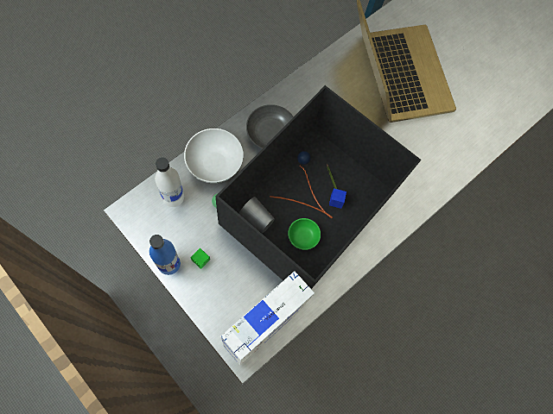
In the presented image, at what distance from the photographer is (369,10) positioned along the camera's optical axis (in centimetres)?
246.8

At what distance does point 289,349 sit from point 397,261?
1.857ft

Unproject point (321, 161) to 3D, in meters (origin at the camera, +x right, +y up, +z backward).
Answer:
(0.127, 0.128, -1.508)

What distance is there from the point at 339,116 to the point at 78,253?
4.163ft

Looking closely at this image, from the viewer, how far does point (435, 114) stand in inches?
62.04

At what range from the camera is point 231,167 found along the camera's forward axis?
1.474 metres

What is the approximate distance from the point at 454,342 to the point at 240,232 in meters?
1.209

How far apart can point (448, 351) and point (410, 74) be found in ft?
3.642

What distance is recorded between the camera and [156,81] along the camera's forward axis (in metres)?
2.383

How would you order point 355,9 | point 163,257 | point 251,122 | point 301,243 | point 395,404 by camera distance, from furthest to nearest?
1. point 355,9
2. point 395,404
3. point 251,122
4. point 301,243
5. point 163,257

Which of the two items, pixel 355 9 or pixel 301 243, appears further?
pixel 355 9

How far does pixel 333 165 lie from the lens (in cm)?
150.7

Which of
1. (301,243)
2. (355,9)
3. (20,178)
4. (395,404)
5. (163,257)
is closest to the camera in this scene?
(163,257)

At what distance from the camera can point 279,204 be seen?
1.458m

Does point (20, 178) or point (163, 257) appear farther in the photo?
point (20, 178)

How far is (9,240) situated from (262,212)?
602mm

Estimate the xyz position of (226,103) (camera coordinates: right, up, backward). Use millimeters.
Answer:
(-221, 460, -2372)

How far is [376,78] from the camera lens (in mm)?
1577

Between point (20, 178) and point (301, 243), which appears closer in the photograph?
point (301, 243)

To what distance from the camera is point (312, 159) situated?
1.508 m

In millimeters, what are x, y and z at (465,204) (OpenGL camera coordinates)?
(803, 9, -2300)

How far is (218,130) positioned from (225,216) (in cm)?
28.1

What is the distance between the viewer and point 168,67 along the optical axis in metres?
2.410
